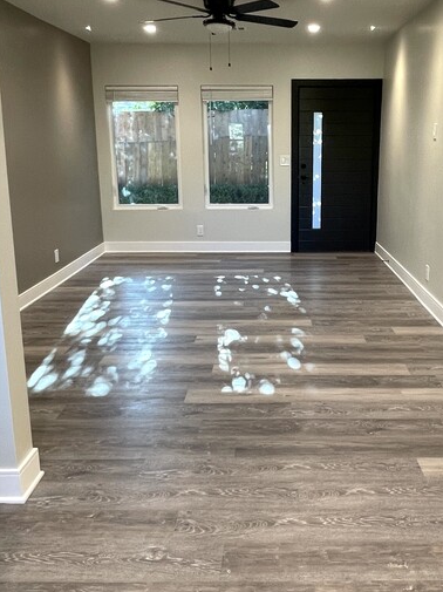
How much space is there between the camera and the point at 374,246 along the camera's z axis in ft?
22.4

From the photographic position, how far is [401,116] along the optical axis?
536cm

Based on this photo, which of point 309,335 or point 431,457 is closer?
point 431,457

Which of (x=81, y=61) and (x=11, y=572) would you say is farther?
(x=81, y=61)

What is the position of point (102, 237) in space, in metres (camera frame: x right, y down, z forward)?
(-1.52, -0.78, 7.15)

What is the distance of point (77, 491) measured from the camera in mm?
2358

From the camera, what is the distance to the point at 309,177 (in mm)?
6672

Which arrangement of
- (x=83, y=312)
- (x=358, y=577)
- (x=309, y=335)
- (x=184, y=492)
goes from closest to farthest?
(x=358, y=577) → (x=184, y=492) → (x=309, y=335) → (x=83, y=312)

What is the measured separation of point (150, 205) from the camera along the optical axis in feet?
23.1

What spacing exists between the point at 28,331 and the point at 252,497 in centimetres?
274

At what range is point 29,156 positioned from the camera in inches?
198

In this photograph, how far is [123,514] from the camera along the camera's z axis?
2.20 metres

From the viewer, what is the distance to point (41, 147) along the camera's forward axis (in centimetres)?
526

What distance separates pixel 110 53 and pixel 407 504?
6.21m

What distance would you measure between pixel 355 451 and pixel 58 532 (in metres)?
1.28

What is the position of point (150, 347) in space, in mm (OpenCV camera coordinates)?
(-487, 356, 3897)

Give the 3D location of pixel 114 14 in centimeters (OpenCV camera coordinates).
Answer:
(-99, -263, 496)

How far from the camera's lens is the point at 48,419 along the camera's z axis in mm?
2966

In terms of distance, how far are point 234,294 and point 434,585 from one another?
141 inches

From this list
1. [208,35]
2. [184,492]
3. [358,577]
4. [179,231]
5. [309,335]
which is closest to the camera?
[358,577]

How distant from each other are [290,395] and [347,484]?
33.5 inches

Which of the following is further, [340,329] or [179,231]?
[179,231]

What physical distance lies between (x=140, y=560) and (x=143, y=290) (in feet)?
12.0
